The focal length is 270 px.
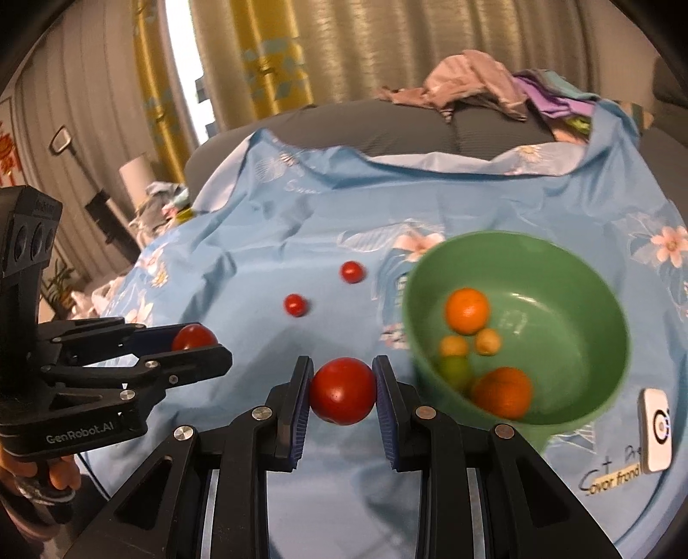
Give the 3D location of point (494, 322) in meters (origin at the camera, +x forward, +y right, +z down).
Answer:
(0.239, 0.155, 0.028)

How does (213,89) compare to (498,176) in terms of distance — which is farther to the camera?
(213,89)

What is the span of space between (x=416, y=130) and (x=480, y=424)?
0.607 m

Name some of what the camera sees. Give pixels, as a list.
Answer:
- green bowl [571,275]

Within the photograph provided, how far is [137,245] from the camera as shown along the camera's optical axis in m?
1.145

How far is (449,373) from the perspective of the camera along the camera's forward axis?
19.0 centimetres

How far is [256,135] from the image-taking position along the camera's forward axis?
1.800ft

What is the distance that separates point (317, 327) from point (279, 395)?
0.645 feet

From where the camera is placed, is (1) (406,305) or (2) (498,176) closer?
(1) (406,305)

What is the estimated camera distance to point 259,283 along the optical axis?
1.200 feet

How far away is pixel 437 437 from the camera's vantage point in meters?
0.065

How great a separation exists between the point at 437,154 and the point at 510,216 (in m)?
0.237

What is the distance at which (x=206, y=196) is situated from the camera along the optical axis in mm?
638

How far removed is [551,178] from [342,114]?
50.9 centimetres

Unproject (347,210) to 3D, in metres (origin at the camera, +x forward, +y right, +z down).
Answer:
(0.484, 0.009, -0.161)

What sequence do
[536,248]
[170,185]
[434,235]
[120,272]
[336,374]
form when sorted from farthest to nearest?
[120,272] → [170,185] → [434,235] → [536,248] → [336,374]

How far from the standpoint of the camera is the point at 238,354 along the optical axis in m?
0.278

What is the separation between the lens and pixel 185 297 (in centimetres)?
35.4
